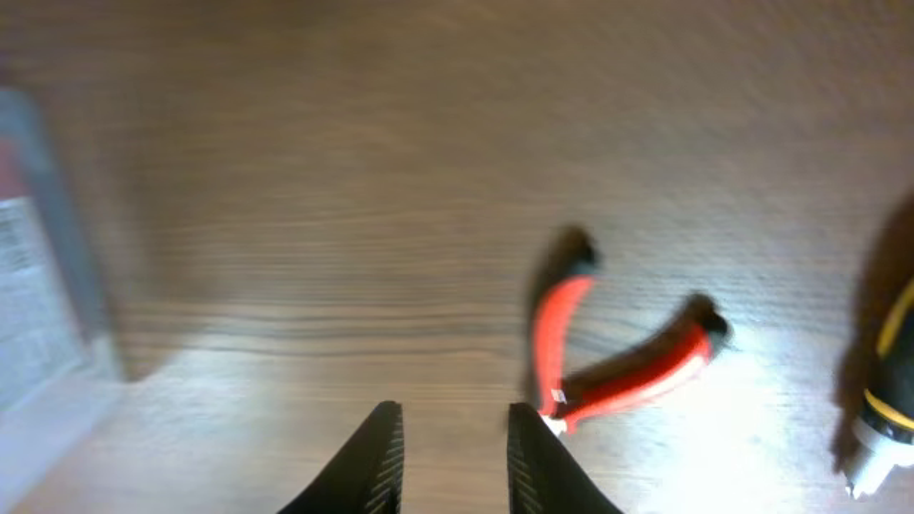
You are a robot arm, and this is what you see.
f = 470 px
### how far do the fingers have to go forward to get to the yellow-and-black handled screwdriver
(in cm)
6.2

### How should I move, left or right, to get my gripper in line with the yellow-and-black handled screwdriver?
right

